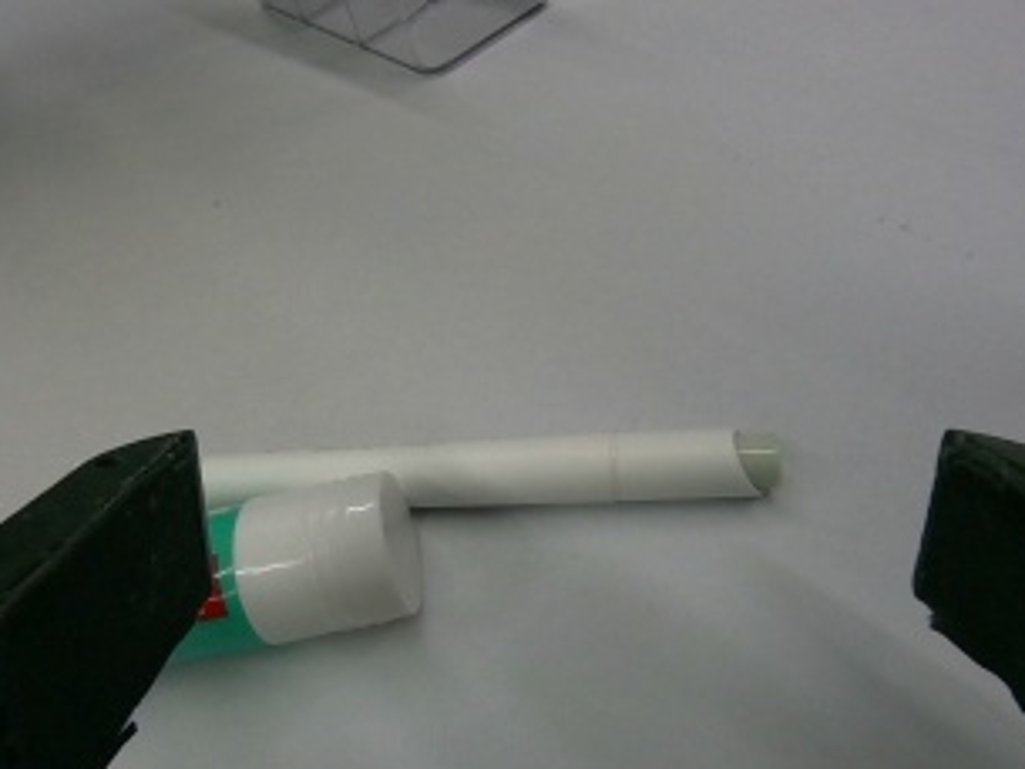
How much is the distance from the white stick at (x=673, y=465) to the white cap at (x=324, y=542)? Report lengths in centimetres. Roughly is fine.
Approx. 6 cm.
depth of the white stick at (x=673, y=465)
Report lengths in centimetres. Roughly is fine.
Approx. 14 cm.
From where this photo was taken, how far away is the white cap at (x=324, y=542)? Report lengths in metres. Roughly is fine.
Approx. 0.12 m.
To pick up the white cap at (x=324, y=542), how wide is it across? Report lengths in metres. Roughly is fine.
Approx. 0.03 m.
